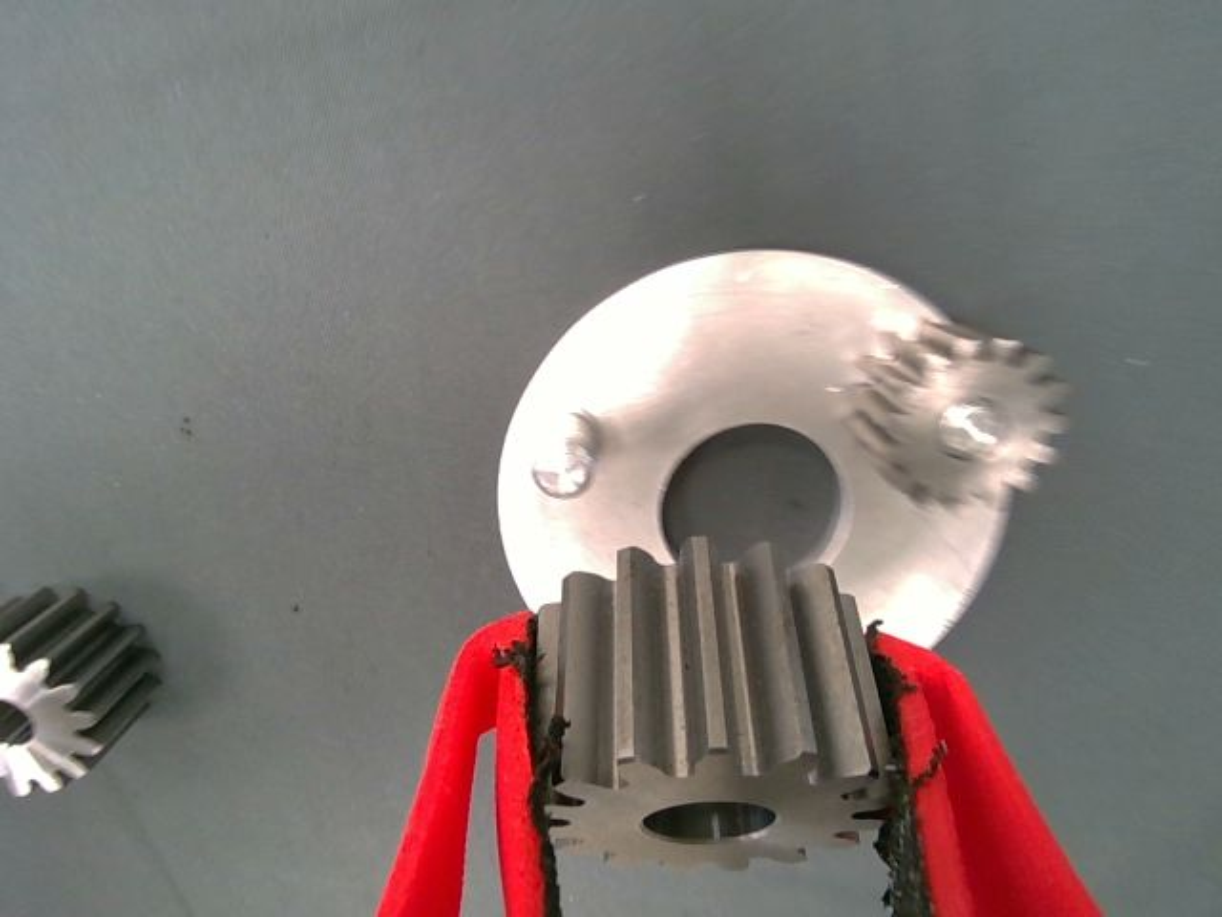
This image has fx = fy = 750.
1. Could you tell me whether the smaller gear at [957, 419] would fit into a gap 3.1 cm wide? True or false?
false
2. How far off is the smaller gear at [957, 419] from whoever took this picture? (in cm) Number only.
16.5
